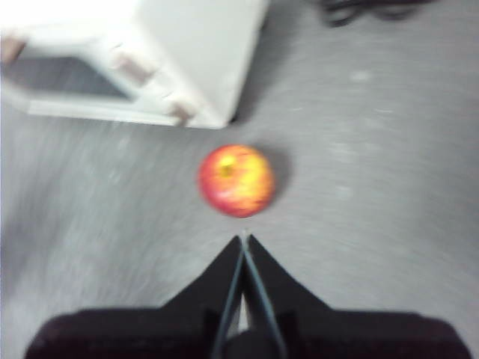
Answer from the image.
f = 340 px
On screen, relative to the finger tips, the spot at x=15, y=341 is lower.
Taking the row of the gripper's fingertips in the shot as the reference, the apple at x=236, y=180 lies above it.
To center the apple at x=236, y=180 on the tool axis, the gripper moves 0.008 metres to the left and 0.047 metres down.
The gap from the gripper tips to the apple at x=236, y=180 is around 0.194 metres.
